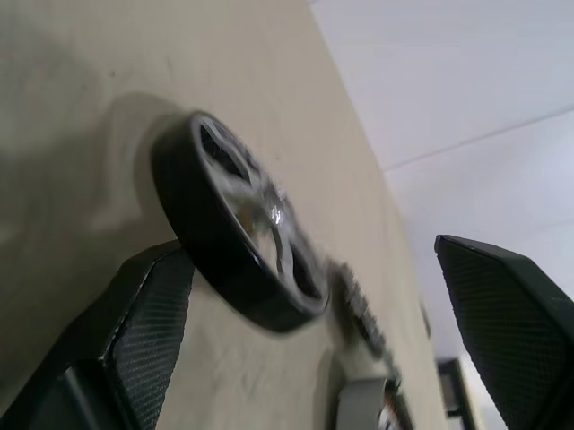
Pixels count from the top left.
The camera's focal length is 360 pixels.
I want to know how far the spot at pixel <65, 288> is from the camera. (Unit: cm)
It's roughly 7.9 centimeters from the lens.
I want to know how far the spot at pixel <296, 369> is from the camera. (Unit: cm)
It's roughly 17.2 centimeters from the lens.
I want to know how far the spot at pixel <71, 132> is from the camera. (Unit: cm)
It's roughly 9.3 centimeters from the lens.
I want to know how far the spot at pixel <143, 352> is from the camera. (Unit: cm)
It's roughly 6.7 centimeters from the lens.
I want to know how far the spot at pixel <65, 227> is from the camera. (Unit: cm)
It's roughly 8.3 centimeters from the lens.
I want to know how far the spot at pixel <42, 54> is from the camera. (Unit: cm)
It's roughly 9.2 centimeters from the lens.
